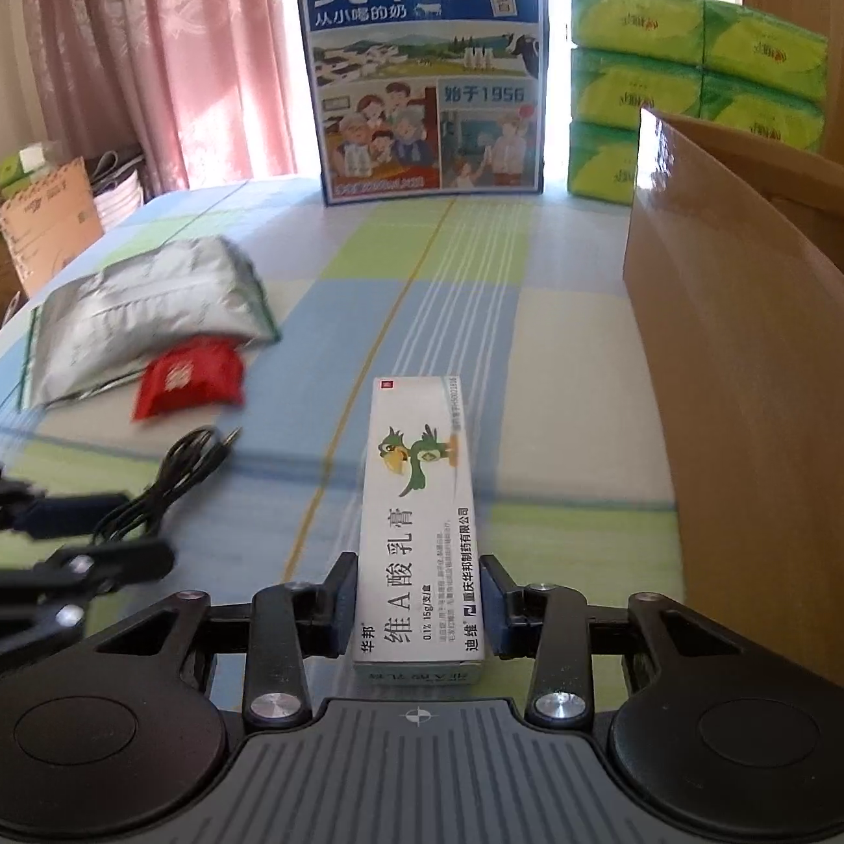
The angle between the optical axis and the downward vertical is 44°.
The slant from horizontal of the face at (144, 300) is 45°.
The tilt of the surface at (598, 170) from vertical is 5°.
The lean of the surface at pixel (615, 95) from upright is 5°.
